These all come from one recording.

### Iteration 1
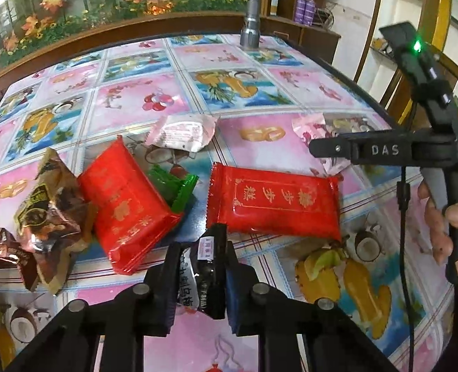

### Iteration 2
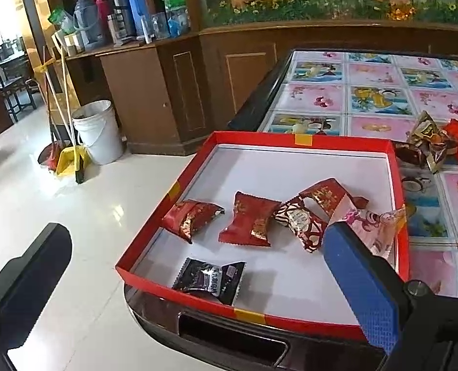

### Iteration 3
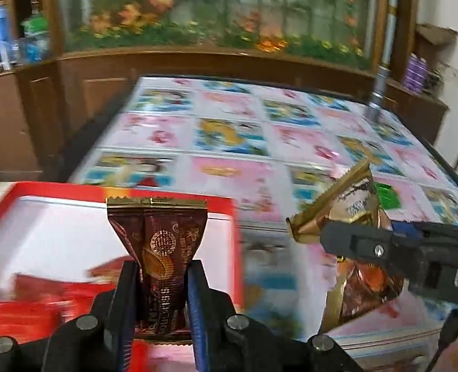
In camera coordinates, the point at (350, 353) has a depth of 201mm.
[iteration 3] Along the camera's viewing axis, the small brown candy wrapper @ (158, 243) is 106mm out.
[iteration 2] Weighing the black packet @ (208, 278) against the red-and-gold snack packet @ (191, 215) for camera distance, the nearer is the black packet.
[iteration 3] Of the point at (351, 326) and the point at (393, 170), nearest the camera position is the point at (351, 326).
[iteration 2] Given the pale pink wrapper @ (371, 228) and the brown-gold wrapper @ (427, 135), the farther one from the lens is the brown-gold wrapper.
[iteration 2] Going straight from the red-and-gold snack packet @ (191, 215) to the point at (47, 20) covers 2030mm.
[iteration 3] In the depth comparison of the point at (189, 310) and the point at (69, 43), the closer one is the point at (189, 310).
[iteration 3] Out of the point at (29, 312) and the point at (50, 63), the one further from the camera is the point at (50, 63).
